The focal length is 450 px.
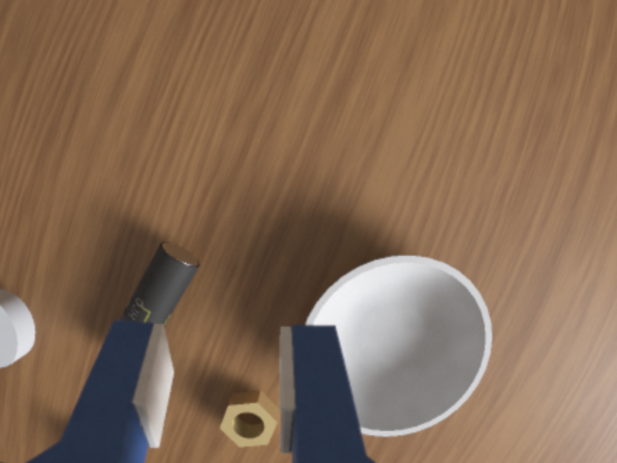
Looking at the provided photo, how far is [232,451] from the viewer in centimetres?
22.5

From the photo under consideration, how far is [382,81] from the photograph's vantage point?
7.77 inches

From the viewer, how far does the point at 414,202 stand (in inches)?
8.08

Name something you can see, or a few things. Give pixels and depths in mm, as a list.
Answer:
- battery (161, 285): 190 mm
- nut (248, 430): 216 mm
- bowl (407, 341): 211 mm

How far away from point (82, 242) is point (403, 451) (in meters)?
0.206

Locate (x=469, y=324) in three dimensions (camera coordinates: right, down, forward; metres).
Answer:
(0.075, 0.043, 0.197)

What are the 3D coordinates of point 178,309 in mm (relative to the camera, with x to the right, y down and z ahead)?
(-64, 39, 213)

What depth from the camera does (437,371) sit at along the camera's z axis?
0.208 metres

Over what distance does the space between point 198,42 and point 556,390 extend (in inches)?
10.52

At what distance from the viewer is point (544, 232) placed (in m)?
0.207

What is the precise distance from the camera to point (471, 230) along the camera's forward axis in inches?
8.15

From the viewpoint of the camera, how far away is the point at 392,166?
7.99 inches

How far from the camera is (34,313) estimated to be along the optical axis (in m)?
0.214
